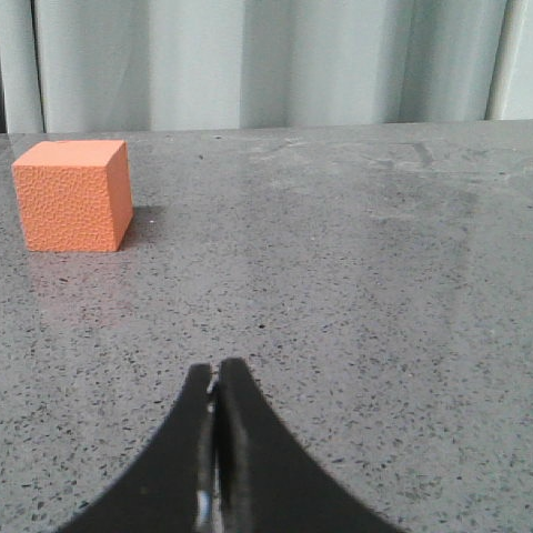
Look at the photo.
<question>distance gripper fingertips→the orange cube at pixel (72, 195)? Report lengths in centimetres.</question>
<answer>About 25.5 centimeters straight-line.</answer>
